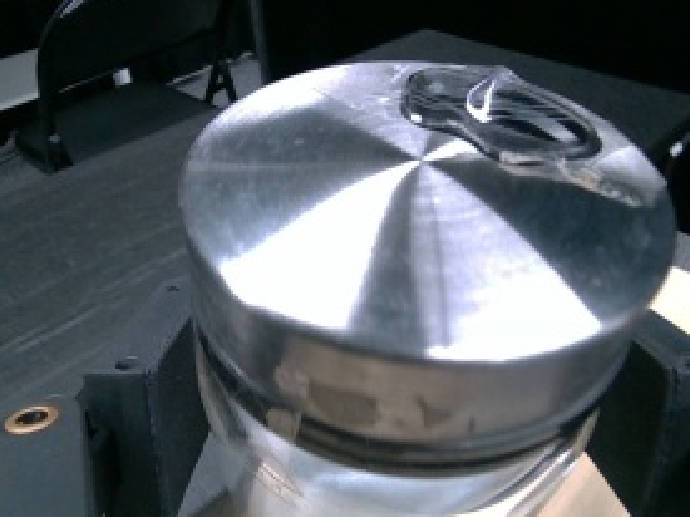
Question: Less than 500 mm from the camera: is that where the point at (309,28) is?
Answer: no

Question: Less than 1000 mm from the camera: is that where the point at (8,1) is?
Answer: no

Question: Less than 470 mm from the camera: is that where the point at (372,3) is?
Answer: no

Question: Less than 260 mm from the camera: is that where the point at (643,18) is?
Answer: no

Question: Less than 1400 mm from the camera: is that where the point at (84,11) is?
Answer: yes

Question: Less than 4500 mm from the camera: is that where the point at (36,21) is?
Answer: yes

